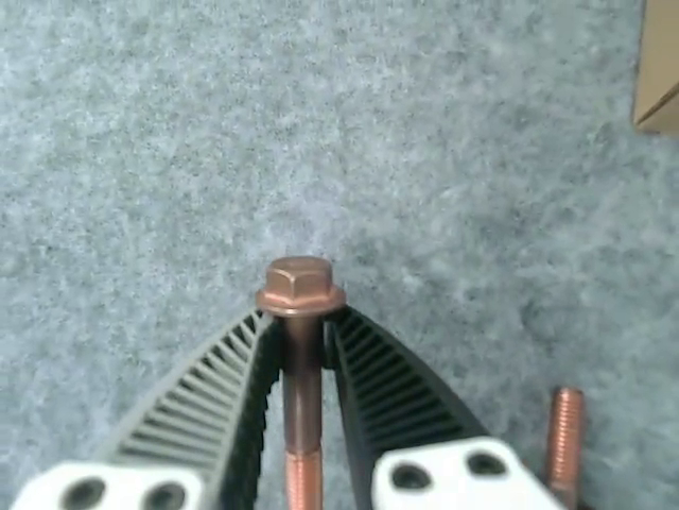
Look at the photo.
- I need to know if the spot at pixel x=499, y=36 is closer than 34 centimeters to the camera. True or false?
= True.
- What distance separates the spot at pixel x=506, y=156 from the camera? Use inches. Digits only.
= 6
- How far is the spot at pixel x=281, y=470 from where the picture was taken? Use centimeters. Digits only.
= 15
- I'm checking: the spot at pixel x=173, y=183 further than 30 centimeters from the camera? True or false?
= False.
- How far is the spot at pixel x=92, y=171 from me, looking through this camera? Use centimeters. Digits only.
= 17
